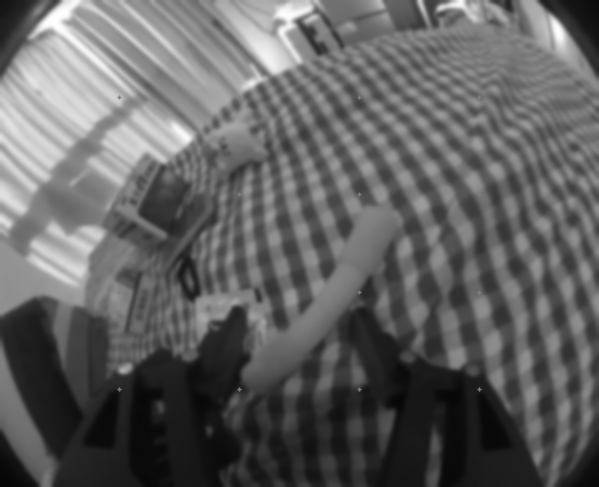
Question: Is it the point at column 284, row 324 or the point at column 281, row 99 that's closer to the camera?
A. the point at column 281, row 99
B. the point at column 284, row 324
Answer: B

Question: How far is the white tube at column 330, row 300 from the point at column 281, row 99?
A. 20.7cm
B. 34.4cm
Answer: A

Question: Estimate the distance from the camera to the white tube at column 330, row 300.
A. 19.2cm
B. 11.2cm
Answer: B

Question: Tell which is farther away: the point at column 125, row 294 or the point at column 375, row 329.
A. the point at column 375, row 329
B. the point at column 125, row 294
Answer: B

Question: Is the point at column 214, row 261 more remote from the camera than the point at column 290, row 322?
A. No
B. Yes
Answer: B

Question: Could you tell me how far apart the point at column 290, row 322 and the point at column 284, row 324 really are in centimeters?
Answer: 0.4cm.

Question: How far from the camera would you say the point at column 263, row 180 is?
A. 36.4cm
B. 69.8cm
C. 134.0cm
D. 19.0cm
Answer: D

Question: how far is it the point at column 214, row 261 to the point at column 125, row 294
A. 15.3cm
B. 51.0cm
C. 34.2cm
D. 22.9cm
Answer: A

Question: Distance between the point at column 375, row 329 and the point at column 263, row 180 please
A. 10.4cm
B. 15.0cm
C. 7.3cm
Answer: B

